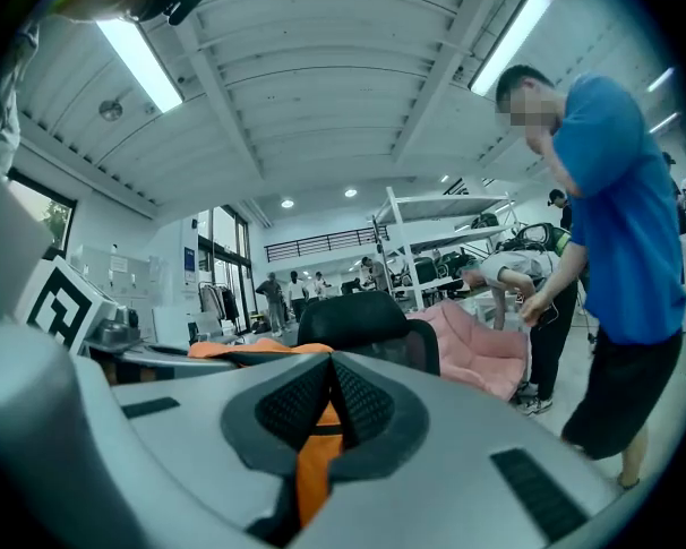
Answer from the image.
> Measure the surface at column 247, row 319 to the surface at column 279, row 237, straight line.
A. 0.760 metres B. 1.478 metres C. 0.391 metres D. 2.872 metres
D. 2.872 metres
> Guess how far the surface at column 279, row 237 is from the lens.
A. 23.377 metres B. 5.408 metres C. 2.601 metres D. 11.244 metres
B. 5.408 metres
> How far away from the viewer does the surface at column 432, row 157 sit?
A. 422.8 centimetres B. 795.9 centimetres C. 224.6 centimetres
C. 224.6 centimetres
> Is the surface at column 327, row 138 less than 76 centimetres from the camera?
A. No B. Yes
A. No
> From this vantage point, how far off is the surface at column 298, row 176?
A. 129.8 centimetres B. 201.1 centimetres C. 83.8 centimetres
B. 201.1 centimetres
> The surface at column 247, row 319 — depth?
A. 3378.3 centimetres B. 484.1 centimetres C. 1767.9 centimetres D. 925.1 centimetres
B. 484.1 centimetres
